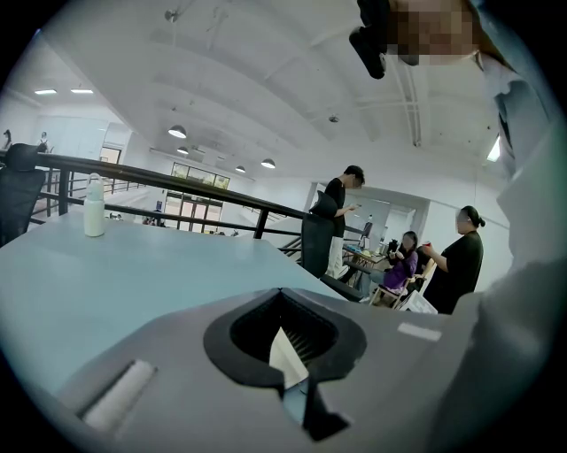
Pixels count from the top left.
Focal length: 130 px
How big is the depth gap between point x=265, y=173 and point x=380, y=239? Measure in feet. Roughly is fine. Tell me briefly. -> The depth of point x=265, y=173 exceeds that of point x=380, y=239 by 9 ft.
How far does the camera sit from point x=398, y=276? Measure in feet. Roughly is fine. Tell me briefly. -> Measured from the camera, point x=398, y=276 is 5 ft away.
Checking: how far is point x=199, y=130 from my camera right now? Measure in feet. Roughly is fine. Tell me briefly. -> From the viewpoint of this photo, point x=199, y=130 is 14 ft away.
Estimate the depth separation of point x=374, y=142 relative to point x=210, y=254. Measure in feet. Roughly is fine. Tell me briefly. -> With point x=210, y=254 set to zero depth, point x=374, y=142 sits at 8 ft.
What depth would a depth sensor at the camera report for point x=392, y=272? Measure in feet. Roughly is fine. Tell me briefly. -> The distance between the lens and point x=392, y=272 is 5 ft.
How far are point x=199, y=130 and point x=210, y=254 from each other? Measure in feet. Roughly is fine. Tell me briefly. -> In the real scene, point x=199, y=130 and point x=210, y=254 are separated by 21 ft, point to point.
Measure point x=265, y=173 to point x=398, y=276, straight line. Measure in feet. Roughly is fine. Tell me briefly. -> Taking depth into account, point x=265, y=173 and point x=398, y=276 are 22 ft apart.
